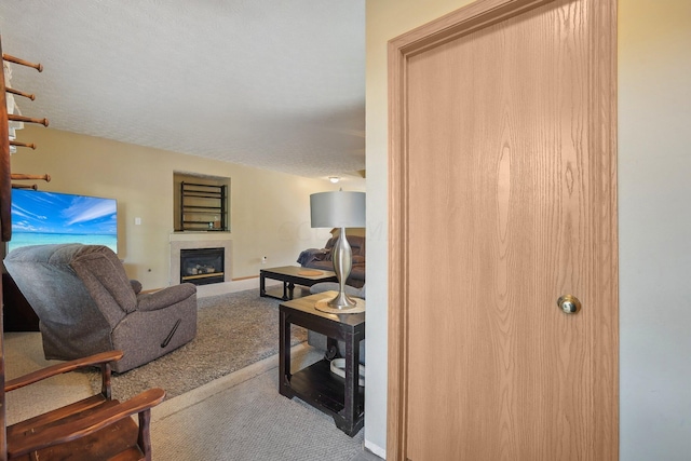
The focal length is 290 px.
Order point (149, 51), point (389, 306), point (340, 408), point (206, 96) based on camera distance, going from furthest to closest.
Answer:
1. point (206, 96)
2. point (149, 51)
3. point (340, 408)
4. point (389, 306)

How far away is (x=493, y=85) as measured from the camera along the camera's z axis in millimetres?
1141

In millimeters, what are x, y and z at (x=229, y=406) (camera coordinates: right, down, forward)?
(-719, 1090, 1820)

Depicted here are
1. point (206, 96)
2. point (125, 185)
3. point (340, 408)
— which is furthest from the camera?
point (125, 185)

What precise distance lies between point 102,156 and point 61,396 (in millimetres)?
3615

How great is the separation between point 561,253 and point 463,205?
37 cm

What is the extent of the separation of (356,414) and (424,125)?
5.05 ft

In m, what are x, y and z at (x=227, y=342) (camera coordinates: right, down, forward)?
(-1.10, 1.05, 2.74)

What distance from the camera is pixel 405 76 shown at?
1.34 metres

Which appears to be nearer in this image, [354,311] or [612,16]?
[612,16]

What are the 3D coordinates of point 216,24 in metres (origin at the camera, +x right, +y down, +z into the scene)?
(-0.80, -1.27, 1.82)

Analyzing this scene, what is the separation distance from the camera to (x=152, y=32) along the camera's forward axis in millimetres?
1895

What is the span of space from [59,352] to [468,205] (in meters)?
3.12

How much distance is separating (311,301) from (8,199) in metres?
1.55

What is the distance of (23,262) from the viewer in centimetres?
199

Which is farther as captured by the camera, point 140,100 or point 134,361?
point 140,100

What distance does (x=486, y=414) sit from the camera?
45.6 inches

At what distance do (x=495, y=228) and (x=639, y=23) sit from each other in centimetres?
72

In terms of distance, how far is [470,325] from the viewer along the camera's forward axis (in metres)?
1.20

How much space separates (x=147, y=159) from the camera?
15.5ft

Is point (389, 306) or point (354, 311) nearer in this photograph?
point (389, 306)

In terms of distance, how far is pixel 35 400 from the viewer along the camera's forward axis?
1.88 meters

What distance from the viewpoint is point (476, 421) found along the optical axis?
3.87ft
